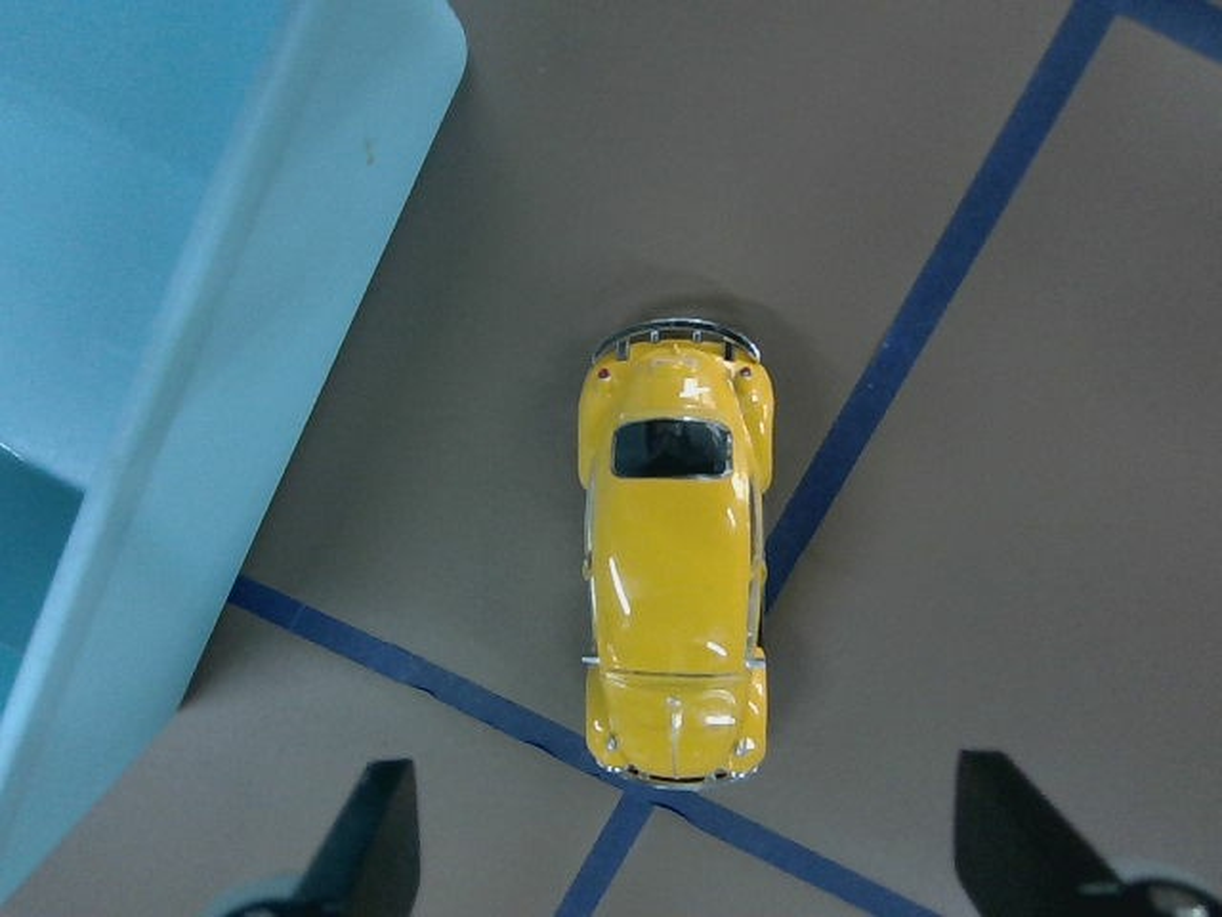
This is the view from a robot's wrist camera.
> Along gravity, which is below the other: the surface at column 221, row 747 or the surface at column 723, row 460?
the surface at column 221, row 747
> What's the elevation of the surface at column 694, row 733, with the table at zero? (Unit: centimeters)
3.5 cm
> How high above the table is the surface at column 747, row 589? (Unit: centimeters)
3.5 cm
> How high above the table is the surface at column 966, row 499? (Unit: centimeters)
0.0 cm
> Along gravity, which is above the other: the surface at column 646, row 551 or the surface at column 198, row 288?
the surface at column 198, row 288
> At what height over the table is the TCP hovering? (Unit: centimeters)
8.4 cm
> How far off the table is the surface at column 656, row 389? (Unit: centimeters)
2.6 cm
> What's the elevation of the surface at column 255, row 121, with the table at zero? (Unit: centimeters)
10.2 cm
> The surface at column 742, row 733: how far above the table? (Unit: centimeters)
3.1 cm
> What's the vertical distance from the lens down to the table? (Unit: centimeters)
22.7 cm
